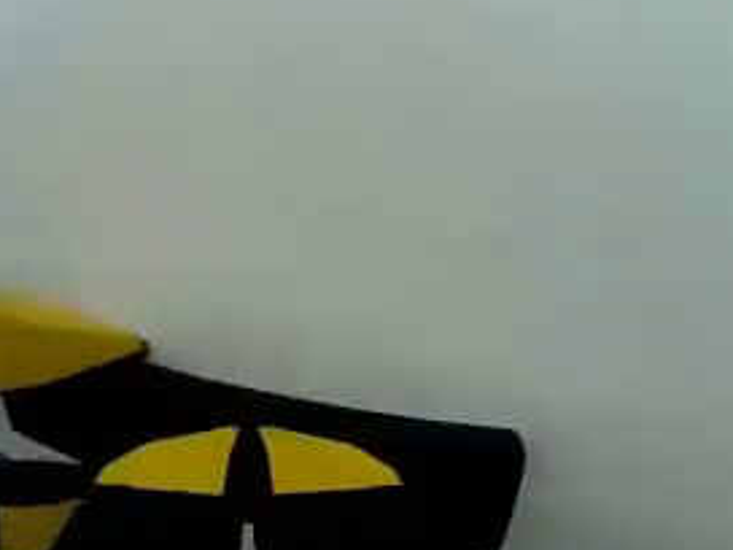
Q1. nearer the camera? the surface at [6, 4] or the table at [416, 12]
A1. table at [416, 12]

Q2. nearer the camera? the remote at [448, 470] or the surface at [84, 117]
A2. remote at [448, 470]

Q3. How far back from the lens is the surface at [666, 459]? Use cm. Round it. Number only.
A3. 13

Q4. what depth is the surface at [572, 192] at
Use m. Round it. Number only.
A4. 0.12

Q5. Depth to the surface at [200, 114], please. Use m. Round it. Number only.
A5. 0.14

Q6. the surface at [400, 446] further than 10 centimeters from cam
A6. Yes

